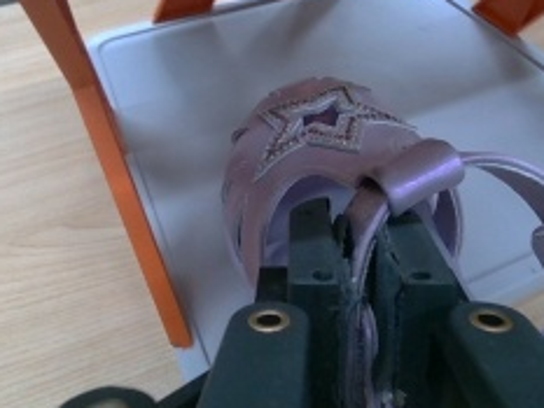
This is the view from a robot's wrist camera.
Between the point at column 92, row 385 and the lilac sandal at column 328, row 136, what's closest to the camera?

It's the lilac sandal at column 328, row 136.

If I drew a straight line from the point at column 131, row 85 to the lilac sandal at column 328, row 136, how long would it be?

Just about 7.8 inches.

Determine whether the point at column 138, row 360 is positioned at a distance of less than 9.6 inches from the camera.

Yep

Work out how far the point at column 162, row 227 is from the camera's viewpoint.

Somewhere near 8.5 inches.

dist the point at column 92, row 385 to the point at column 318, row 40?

roughly 8.8 inches

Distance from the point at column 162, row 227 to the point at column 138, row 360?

Around 2.2 inches, point to point.

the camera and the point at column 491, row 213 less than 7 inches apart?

Nope

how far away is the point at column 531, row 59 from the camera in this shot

That's 11.0 inches.

